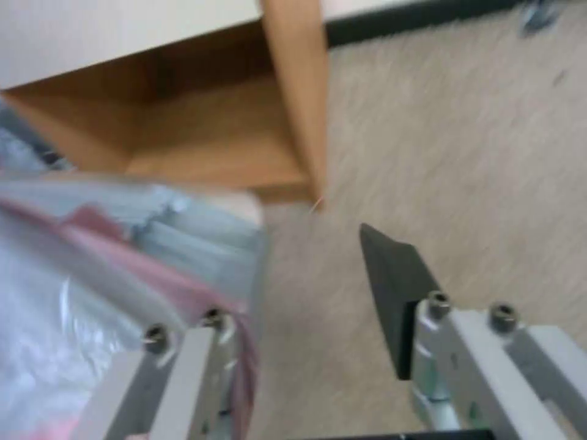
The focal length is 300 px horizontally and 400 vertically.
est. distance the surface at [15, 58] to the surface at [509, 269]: 26.9 inches
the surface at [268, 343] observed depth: 18.0 inches
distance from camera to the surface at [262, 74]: 24.0 inches
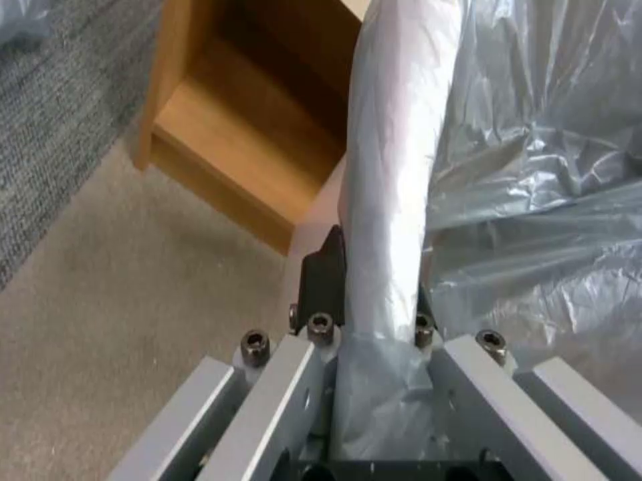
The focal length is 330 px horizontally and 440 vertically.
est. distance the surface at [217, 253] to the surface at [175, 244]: 2.1 inches
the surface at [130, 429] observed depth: 12.3 inches
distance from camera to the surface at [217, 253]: 17.2 inches
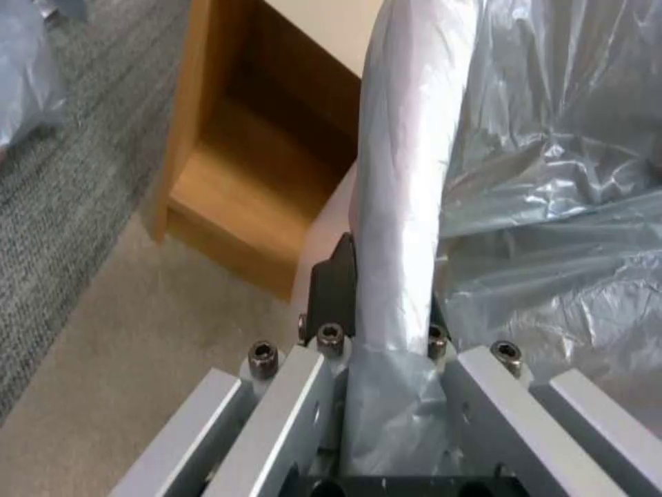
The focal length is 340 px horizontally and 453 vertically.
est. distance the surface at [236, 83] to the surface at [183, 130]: 9.2 inches
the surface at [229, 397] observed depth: 3.4 inches
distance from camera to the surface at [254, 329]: 17.7 inches
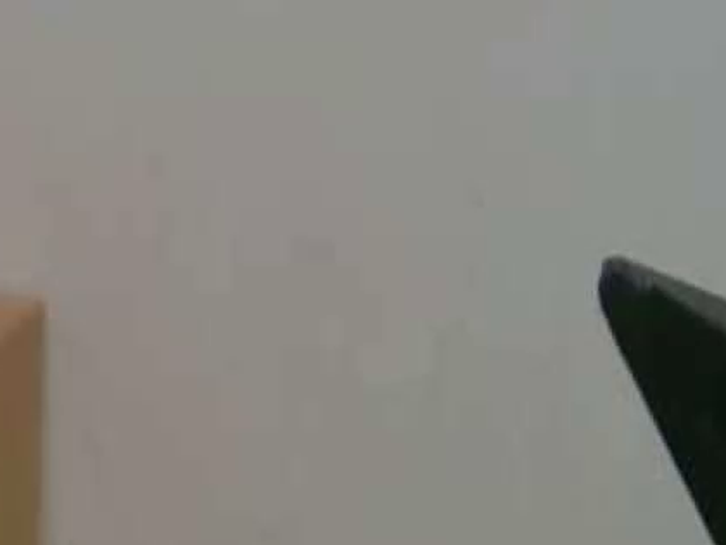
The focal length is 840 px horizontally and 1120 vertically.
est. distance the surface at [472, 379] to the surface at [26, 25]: 17.9 inches
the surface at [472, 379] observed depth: 30.4 inches
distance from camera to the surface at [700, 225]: 30.5 inches
